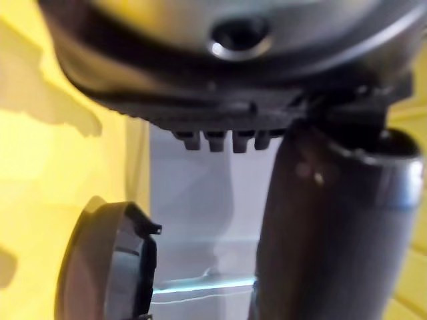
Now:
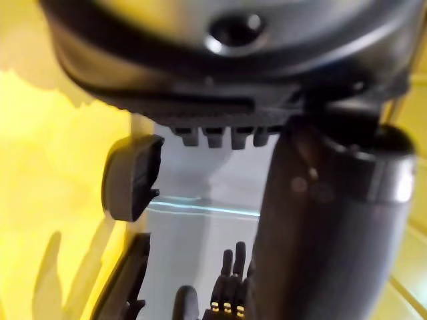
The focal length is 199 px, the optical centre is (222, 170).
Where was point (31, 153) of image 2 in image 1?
[29, 302]
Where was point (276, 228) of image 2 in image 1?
on the gripper
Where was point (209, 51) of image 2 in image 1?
moved
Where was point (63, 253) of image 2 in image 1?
out of view
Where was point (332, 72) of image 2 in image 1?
on the gripper
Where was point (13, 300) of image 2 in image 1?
out of view
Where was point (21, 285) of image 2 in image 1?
out of view
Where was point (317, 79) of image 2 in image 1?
on the gripper
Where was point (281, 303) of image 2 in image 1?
on the gripper
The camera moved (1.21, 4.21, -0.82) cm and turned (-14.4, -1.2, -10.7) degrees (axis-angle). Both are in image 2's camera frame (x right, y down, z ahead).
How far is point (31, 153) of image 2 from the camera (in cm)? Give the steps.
Same point in image 1: (29, 302)
Lens distortion: too large to triangulate
Depth by eye ≈ 15.6 cm
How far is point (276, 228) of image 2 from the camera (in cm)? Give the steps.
Same point in image 1: it moves with the camera, so can't triangulate
Depth by eye ≈ 5.8 cm
